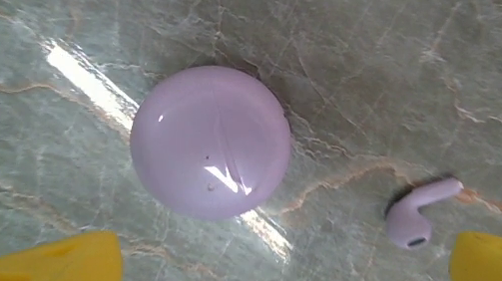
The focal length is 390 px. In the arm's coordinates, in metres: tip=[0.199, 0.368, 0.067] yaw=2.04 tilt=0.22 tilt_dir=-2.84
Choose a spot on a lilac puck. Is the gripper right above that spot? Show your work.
Lilac puck: at (211, 144)
Where the gripper would land: (281, 191)
Gap right in the picture ~ -0.020 m
Gap up in the picture ~ 0.017 m
Picture right, in the arm's axes = (cos(yaw), sin(yaw)) = (cos(2.04), sin(2.04)) = (-0.452, 0.892)
Picture up, in the arm's axes = (-sin(yaw), cos(yaw)) = (-0.892, -0.452)
Move = gap right * picture right + gap up * picture up = -0.020 * (-0.452, 0.892) + 0.017 * (-0.892, -0.452) = (-0.006, -0.026) m
New position = tip + move = (0.199, 0.368) + (-0.006, -0.026) = (0.193, 0.342) m
Distance to move = sqrt((-0.006)**2 + (-0.026)**2) = 0.027 m
Lined up (within 0.02 m)? 0.027 >= 0.02, so no
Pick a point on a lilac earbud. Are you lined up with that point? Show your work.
Lilac earbud: at (407, 227)
Where the gripper would land: (281, 191)
Gap right in the picture ~ 0.044 m
Gap up in the picture ~ -0.017 m
Picture right, in the arm's axes = (cos(yaw), sin(yaw)) = (cos(2.04), sin(2.04)) = (-0.452, 0.892)
Picture up, in the arm's axes = (-sin(yaw), cos(yaw)) = (-0.892, -0.452)
Move = gap right * picture right + gap up * picture up = 0.044 * (-0.452, 0.892) + (-0.017) * (-0.892, -0.452) = (-0.005, 0.047) m
New position = tip + move = (0.199, 0.368) + (-0.005, 0.047) = (0.194, 0.415) m
Distance to move = sqrt((-0.005)**2 + 0.047**2) = 0.047 m
Lined up (within 0.02 m)? 0.047 >= 0.02, so no
